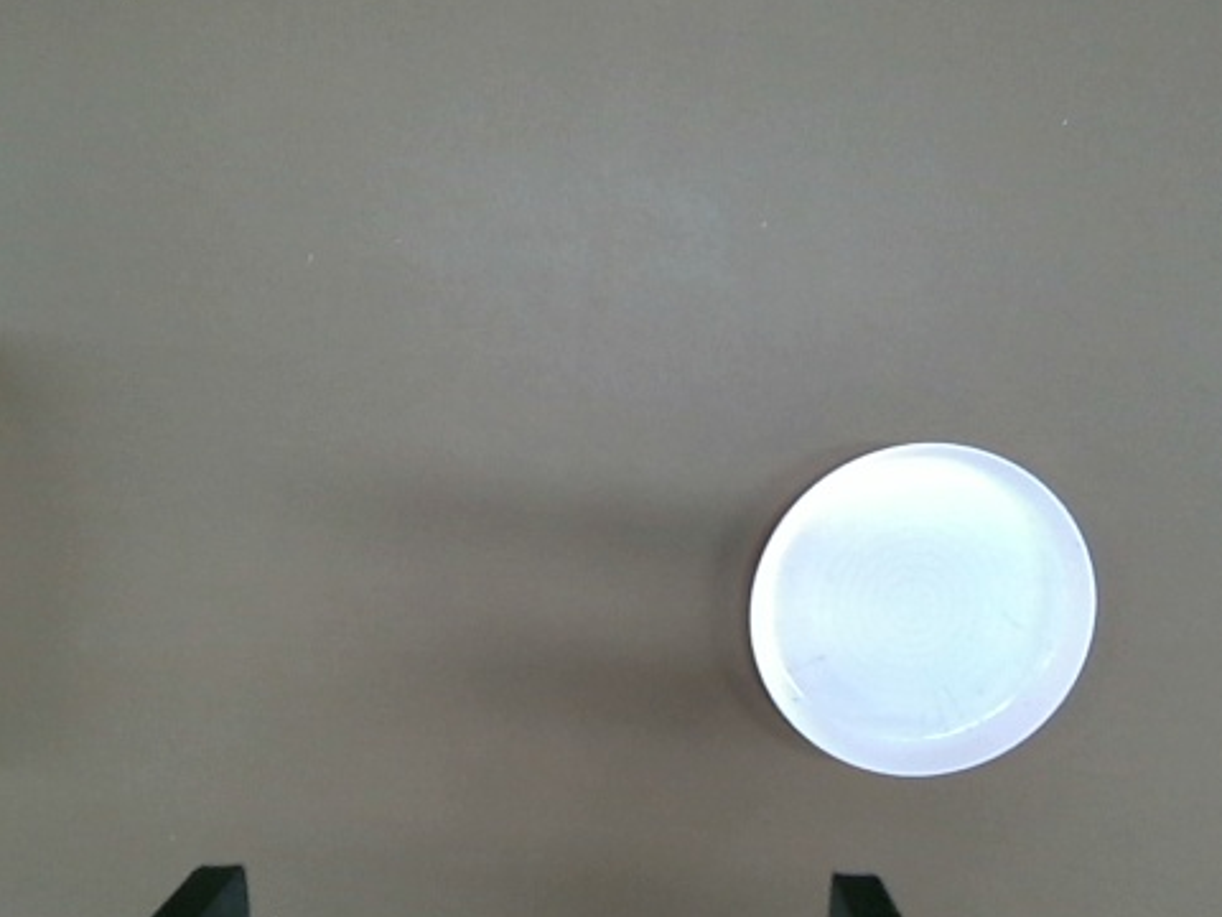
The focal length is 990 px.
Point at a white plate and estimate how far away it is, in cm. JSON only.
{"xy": [922, 599], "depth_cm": 54.2}
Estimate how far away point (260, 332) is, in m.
0.532
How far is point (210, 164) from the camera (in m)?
0.516
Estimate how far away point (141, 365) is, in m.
0.537
